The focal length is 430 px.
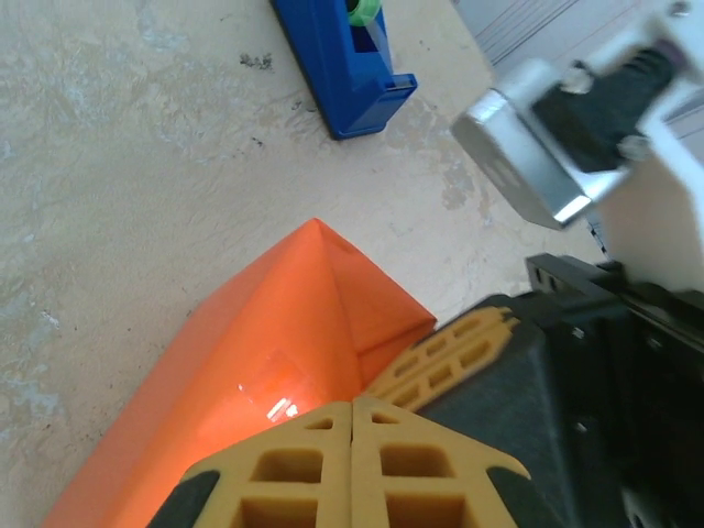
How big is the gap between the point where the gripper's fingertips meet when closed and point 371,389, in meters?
0.050

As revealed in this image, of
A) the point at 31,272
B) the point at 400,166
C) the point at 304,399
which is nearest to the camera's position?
the point at 304,399

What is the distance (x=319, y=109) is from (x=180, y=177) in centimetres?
14.2

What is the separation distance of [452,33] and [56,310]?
0.504 metres

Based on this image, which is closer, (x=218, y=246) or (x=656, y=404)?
(x=656, y=404)

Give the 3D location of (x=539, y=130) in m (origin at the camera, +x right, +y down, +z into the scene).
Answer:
(0.046, -0.031, 0.102)

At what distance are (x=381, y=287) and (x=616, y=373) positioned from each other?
0.081m

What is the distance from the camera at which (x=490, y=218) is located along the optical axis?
1.510 ft

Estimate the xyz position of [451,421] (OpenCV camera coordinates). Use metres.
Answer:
(0.026, 0.040, 0.106)

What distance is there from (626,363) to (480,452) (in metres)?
0.059

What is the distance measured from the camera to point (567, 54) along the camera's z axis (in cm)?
55.2

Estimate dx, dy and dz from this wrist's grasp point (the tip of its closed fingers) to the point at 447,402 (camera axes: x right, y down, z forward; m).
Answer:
(0.024, 0.001, 0.012)

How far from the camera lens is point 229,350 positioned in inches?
5.21

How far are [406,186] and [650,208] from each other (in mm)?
301

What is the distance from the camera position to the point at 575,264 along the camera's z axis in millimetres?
147

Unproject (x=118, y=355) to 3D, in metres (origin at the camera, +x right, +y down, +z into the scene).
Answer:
(-0.131, 0.054, 0.243)

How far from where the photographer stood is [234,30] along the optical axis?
34.4cm

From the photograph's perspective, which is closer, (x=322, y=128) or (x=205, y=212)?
(x=205, y=212)

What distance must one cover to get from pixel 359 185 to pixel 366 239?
49 millimetres

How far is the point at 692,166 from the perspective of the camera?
0.318 feet

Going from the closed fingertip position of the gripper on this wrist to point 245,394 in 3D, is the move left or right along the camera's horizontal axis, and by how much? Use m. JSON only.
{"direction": "left", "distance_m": 0.031}

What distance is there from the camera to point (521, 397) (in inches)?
4.06

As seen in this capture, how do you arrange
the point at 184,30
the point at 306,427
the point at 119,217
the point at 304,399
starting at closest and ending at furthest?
the point at 306,427 → the point at 304,399 → the point at 119,217 → the point at 184,30

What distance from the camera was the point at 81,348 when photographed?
0.768 feet

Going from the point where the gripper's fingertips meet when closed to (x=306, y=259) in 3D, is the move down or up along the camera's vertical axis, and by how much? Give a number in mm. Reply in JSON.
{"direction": "up", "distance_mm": 35}

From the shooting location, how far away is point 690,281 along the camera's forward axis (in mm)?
108
